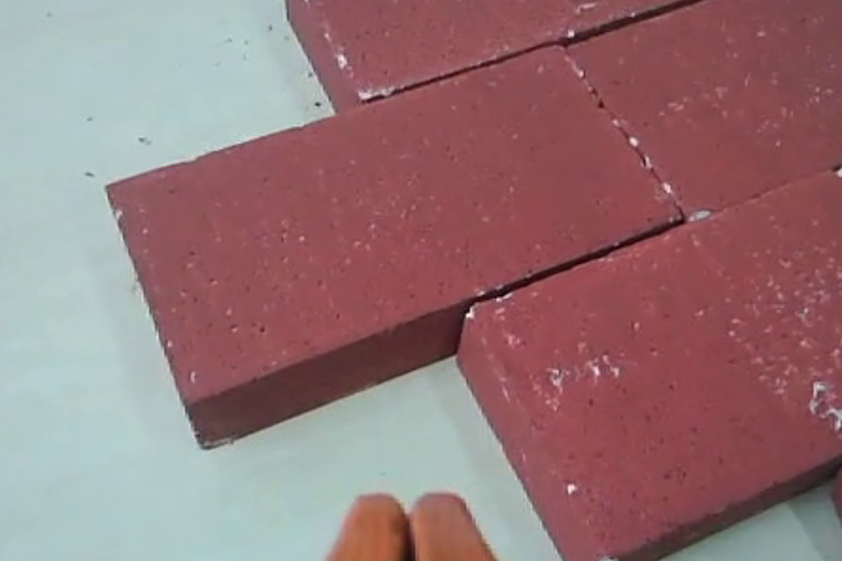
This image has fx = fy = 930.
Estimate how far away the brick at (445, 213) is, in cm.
42.9
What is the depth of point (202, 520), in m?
0.402
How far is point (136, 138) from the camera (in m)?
0.503
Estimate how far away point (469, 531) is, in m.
0.102
